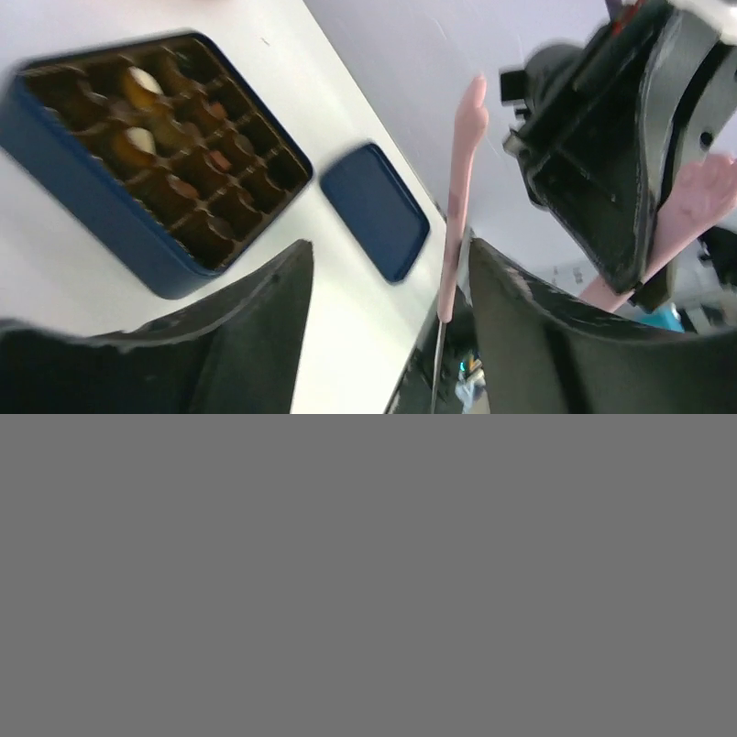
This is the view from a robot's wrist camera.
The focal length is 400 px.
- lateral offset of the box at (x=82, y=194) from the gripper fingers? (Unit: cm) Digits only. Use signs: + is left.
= 20.8
